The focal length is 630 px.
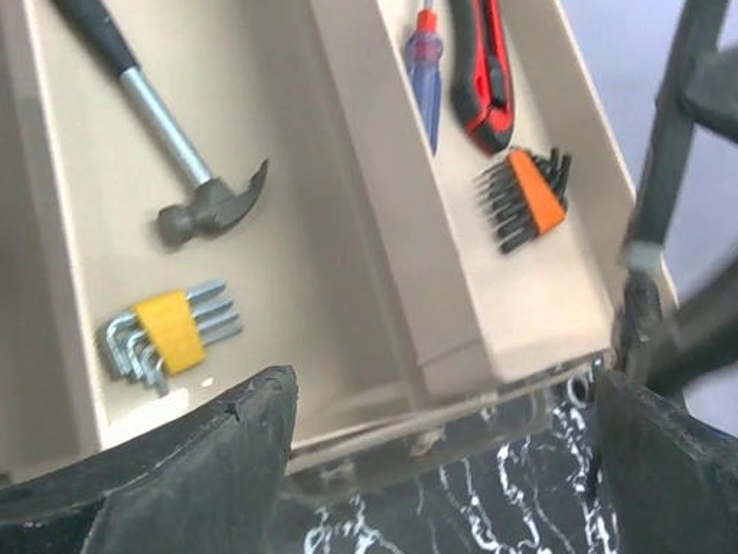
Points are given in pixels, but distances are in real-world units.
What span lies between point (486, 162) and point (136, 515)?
30.5 cm

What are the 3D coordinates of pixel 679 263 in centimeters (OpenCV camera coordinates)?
(40.8, -1.9, 77.3)

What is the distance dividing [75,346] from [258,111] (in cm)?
16.8

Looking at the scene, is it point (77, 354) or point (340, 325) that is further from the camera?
point (340, 325)

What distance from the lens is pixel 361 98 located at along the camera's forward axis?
0.295m

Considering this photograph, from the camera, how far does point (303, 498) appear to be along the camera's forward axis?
0.421 m

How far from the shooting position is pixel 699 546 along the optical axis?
3.20 inches

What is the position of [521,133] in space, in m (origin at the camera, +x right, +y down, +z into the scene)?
(0.094, -0.088, 0.379)

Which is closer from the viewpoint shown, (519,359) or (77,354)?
(77,354)

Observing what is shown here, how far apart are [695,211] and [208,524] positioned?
79.4cm

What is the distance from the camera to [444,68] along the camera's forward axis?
36.3 centimetres

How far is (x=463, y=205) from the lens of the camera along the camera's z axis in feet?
1.070

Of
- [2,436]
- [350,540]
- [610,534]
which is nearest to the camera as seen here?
[2,436]

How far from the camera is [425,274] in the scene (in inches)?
10.44

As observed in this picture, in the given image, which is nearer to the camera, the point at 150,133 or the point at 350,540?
the point at 150,133

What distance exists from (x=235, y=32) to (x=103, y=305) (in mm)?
178

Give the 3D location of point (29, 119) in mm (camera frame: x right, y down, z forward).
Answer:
(-130, -61, 264)

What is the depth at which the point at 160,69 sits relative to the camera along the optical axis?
13.07 inches

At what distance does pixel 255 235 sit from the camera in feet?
1.063

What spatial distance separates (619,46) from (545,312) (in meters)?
0.624

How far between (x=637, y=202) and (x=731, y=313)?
9.4 cm

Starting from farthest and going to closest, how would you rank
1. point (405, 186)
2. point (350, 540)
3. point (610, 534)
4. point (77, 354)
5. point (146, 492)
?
point (610, 534)
point (350, 540)
point (405, 186)
point (77, 354)
point (146, 492)

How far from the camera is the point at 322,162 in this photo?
35.8 cm
